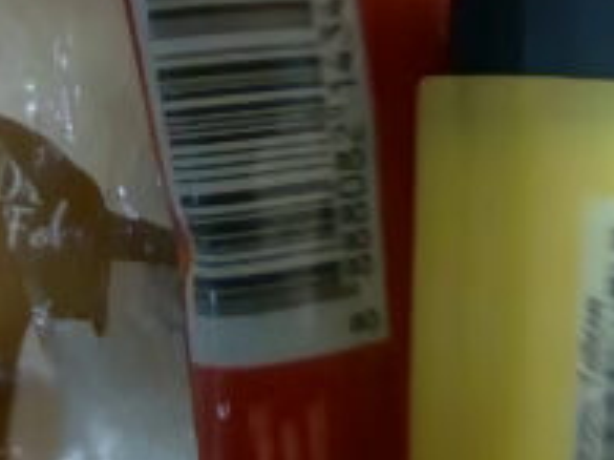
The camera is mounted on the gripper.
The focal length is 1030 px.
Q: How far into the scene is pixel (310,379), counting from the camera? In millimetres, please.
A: Around 78 millimeters.
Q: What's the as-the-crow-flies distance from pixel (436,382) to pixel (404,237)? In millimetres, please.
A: Around 11 millimeters.
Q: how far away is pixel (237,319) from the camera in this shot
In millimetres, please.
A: Around 78 millimeters.
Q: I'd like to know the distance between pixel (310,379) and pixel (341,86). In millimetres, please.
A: Around 22 millimeters.
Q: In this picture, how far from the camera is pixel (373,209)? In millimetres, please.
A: Around 76 millimeters.
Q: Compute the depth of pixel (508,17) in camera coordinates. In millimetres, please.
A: Around 66 millimeters.
